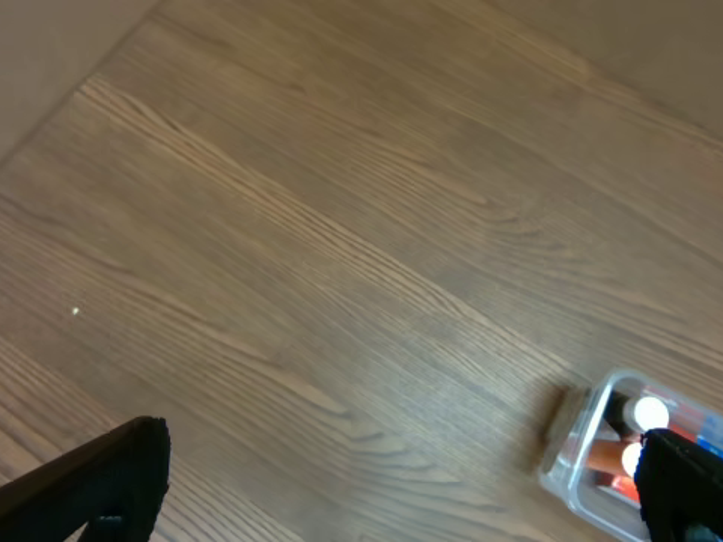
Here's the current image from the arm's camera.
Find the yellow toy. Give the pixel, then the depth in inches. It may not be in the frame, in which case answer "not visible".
not visible

Let me check the distance from the container at x=577, y=450 to the surface at x=487, y=62. Report lengths in inches. It may not be in the frame, in which case answer "not visible".
Just about 18.5 inches.

